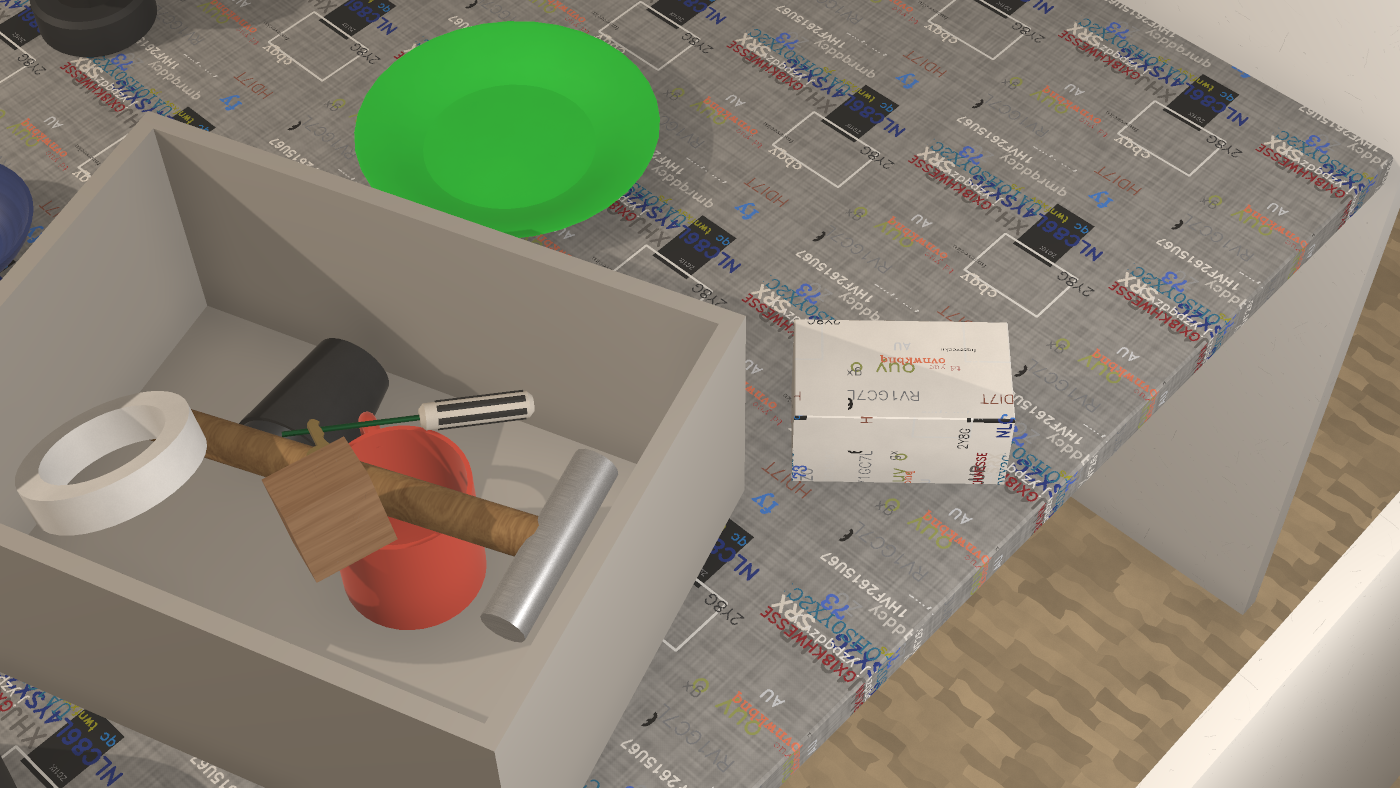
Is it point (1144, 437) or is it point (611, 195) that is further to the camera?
point (1144, 437)

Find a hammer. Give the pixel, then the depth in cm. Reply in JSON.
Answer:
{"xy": [458, 515], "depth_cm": 115.3}

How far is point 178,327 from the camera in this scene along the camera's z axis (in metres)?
1.39

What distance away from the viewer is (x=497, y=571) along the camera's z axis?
128.2cm

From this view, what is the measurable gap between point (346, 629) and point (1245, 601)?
991 mm

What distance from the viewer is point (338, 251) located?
4.249 feet

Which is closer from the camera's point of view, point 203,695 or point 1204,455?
point 203,695

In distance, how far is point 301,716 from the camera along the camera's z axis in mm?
1094

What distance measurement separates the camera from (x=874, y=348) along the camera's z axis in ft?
4.27

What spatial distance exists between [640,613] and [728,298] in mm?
301

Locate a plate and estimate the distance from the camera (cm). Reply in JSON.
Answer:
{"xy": [509, 126], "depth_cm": 151.2}

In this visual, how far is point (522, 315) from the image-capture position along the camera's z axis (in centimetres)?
126.1

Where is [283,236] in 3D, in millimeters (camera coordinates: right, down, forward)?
(-258, -98, 1309)

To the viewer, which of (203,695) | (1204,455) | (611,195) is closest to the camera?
(203,695)

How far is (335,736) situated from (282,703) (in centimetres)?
3.2

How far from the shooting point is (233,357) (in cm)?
138.6

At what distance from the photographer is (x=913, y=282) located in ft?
4.67

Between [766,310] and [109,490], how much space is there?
1.521 feet

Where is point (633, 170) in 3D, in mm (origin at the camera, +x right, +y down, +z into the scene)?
(-46, -155, 1461)
